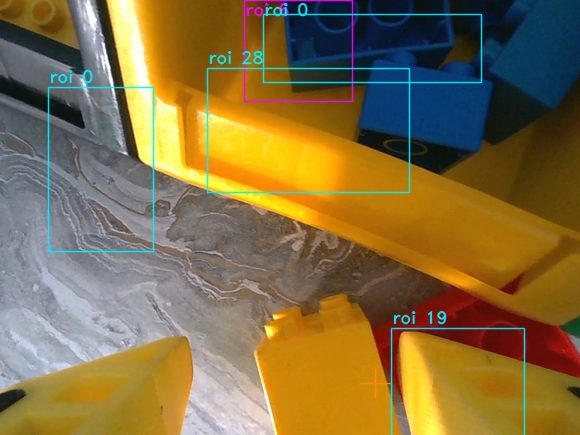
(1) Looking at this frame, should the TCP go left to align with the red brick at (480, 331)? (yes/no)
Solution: No.
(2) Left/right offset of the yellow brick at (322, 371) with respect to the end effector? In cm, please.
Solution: right: 0.7
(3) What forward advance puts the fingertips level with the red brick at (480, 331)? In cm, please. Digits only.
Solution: 0.5
